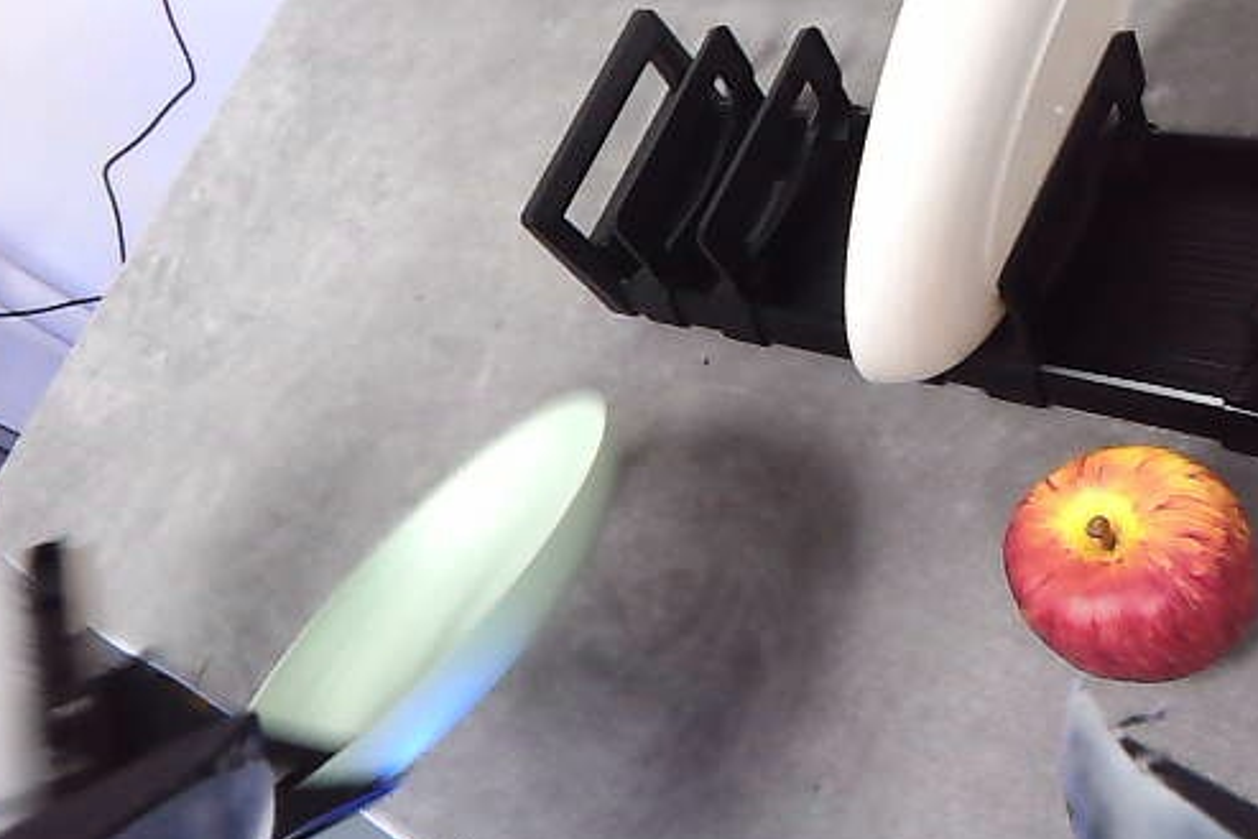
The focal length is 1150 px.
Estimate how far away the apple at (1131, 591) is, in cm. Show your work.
Physical size: about 7.1 cm
Edge pixels: (1131, 447), (1131, 679)
Size in pixels = 679 - 447 = 232 px
Distance from the camera = focal length * physical size / size in pixels = 1150 * 7.1 / 232 = 35.2 cm
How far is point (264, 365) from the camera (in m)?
0.729
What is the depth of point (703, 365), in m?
0.540
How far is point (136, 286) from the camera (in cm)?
85.5
